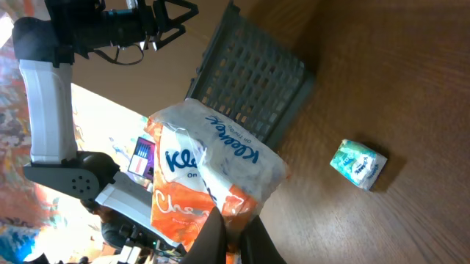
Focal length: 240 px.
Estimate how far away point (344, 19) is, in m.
0.623
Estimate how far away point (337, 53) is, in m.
0.581
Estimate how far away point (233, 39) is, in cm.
54.3
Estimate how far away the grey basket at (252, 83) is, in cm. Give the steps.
Physical span ≈ 28.3 cm
Edges: (208, 49), (300, 105)
Span in pixels = √((300 - 208)² + (105 - 49)²) = 108 px
Depth = focal length · physical span / span in pixels = 240 · 28.3 / 108 = 62.9 cm
